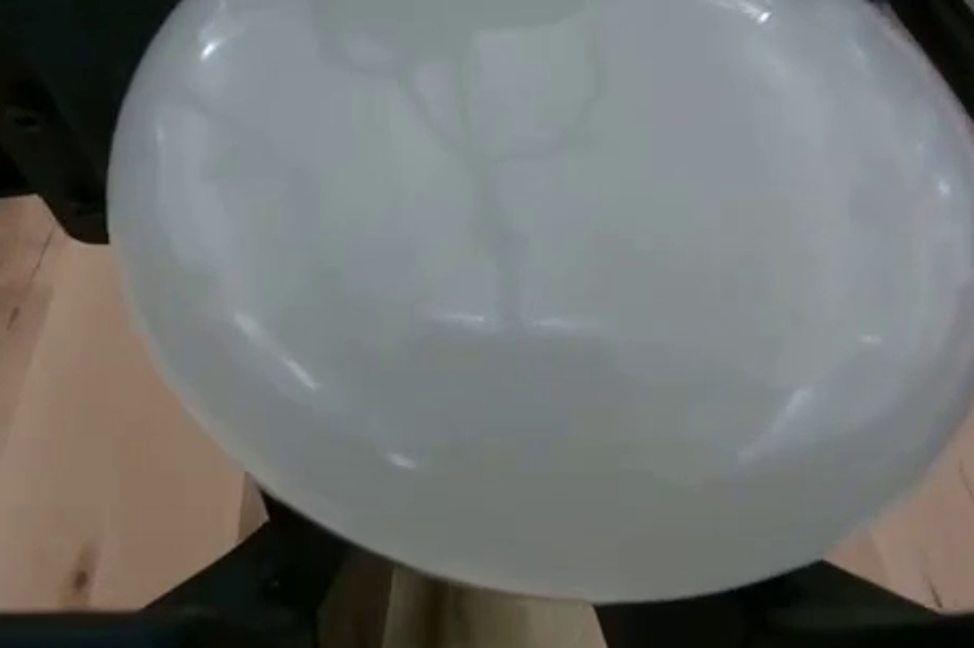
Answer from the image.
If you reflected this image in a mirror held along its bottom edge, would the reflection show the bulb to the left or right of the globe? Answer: right
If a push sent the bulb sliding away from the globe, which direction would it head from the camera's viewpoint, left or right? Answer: right
